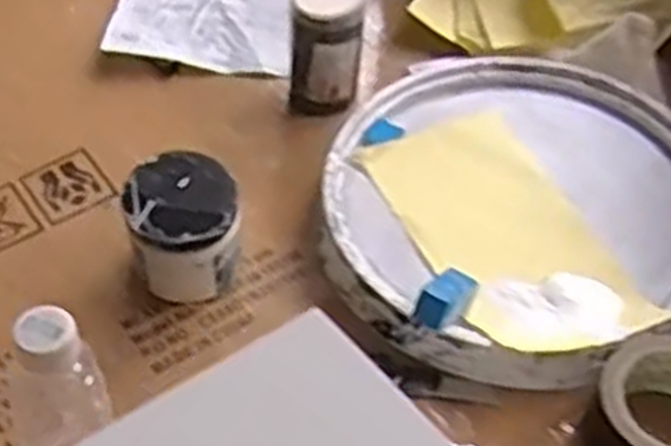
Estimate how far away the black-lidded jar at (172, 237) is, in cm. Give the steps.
Endpoints: (179, 150), (179, 305)
Real size ≈ 11.7 cm
Apparent size = 305 − 150 = 155 px
Focal length ≈ 1000 px
Distance = focal length × real size ÷ apparent size = 1000 × 11.7 ÷ 155 = 75.5 cm
